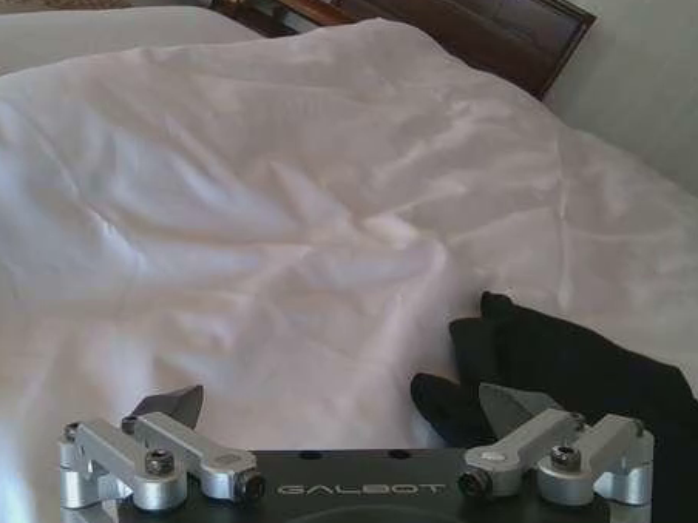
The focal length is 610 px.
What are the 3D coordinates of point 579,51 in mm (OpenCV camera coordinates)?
(1196, -1094, 3228)

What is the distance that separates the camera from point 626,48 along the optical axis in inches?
124.97

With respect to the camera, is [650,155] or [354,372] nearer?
[354,372]

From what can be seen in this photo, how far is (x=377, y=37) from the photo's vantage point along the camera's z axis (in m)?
1.251

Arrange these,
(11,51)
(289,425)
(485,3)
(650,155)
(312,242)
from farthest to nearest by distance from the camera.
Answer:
(650,155) → (485,3) → (11,51) → (312,242) → (289,425)

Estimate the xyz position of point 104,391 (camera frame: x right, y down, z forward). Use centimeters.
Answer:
(-10.8, 5.7, 26.2)

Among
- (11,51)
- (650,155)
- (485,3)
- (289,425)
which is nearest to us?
(289,425)

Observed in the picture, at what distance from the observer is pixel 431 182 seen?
0.676m

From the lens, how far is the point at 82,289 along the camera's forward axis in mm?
320

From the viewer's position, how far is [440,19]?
2.895 meters

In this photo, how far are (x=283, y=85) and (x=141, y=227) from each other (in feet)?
1.133

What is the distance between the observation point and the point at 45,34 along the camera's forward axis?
0.962 metres

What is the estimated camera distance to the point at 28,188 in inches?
12.64

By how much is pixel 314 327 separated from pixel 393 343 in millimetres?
50

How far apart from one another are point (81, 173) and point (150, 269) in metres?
0.071

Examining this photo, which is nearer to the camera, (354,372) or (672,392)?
(354,372)

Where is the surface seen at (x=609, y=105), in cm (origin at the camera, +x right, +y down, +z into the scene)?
(137.0, -82.6, 329.4)

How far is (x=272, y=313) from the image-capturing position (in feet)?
1.152

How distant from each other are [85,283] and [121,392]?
86 mm

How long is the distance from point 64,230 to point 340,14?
1433mm

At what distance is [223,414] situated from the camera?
0.284m

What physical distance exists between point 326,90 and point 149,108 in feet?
1.124

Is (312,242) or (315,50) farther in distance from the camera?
(315,50)
